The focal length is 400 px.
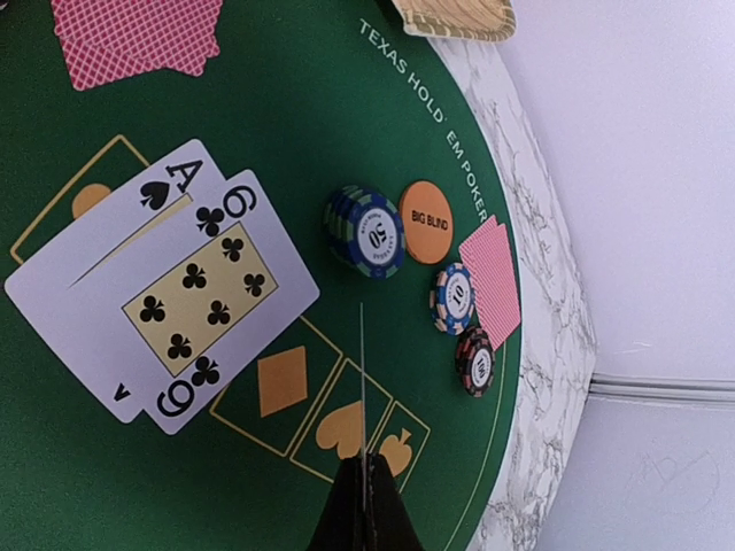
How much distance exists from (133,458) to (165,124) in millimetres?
121

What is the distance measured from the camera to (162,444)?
0.121 m

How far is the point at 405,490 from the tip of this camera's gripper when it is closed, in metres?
0.145

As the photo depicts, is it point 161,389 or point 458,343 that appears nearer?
point 161,389

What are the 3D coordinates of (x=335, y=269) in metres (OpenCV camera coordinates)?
(-0.010, -0.001, 0.181)

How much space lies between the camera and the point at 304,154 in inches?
6.75

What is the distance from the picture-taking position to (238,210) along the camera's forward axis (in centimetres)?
14.8

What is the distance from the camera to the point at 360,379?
0.190 meters

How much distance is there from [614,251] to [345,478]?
496mm

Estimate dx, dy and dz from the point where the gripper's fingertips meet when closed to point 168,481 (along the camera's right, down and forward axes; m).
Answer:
(-0.071, 0.025, 0.027)

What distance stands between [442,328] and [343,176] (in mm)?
108

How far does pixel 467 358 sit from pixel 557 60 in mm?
314

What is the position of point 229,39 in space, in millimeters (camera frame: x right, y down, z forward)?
(-55, -100, 144)

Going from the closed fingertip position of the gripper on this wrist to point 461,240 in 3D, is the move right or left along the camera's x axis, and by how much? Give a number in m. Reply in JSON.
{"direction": "right", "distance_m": 0.068}

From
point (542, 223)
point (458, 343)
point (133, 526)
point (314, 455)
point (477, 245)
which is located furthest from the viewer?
point (542, 223)

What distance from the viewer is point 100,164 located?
0.110m

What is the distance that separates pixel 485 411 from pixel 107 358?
25.7 cm

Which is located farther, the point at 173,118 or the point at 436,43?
the point at 436,43

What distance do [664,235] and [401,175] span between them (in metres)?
0.382

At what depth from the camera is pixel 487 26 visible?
27.1cm

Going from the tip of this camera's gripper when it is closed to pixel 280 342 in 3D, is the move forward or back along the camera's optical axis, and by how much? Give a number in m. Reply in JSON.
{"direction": "forward", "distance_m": 0.066}

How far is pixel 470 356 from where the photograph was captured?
0.244 metres

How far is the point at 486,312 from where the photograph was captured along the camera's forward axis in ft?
0.916

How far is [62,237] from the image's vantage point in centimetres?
10.1

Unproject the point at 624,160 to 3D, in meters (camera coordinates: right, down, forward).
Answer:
(0.293, -0.123, 0.356)

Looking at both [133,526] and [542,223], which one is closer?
[133,526]

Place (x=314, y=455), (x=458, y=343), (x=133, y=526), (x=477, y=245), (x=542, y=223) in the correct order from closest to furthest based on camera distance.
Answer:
(x=133, y=526)
(x=314, y=455)
(x=458, y=343)
(x=477, y=245)
(x=542, y=223)
